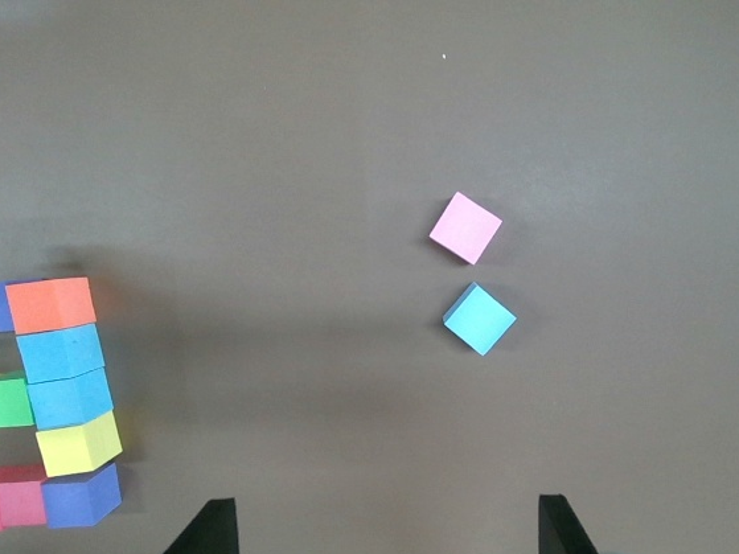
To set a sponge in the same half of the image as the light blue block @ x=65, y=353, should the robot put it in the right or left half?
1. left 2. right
1. left
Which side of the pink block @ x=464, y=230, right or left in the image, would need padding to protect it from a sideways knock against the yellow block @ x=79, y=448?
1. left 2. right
1. left
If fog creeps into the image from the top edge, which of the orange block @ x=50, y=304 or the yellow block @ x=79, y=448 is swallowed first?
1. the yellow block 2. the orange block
2. the orange block
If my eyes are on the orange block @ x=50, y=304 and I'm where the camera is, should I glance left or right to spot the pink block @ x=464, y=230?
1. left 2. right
2. right
